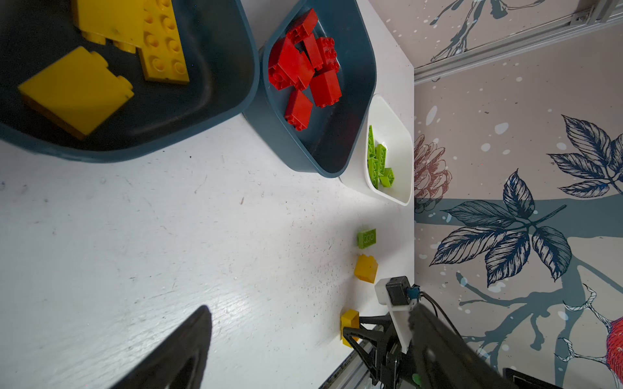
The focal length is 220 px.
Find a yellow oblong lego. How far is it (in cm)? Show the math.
Location: (163, 62)
Edges: (141, 47), (179, 38)
Size in pixels = √((179 - 141)² + (47 - 38)²) = 39 px
True size ≈ 3.1 cm
Distance from the camera = focal length × true size / size in pixels = 220 × 3.1 / 39 = 17.5 cm
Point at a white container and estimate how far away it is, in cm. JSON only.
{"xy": [390, 131], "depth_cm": 49.5}
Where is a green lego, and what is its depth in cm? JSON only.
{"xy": [366, 237], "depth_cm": 45.9}
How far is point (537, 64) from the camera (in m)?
0.606
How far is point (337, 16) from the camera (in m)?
0.333
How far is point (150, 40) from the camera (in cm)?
17.1
